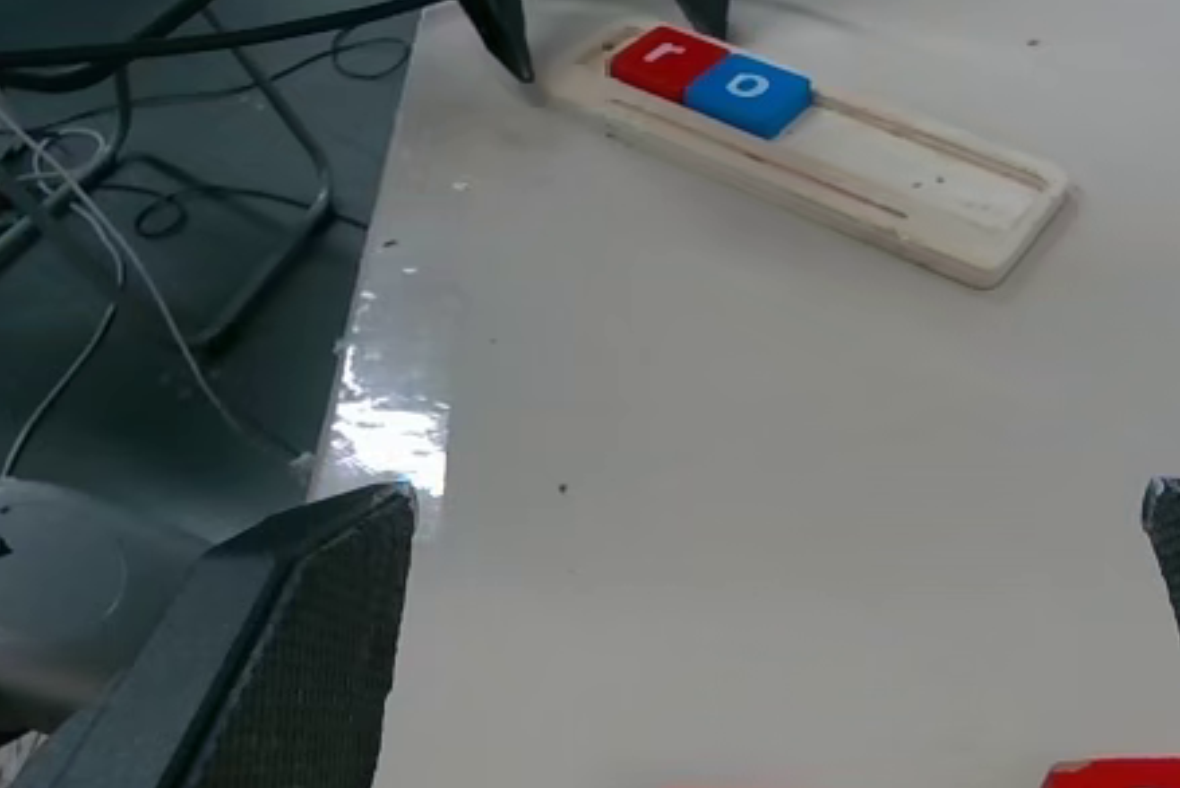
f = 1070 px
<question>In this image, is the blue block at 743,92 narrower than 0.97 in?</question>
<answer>No</answer>
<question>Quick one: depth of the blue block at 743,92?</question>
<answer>It's roughly 0.343 m from the lens.</answer>
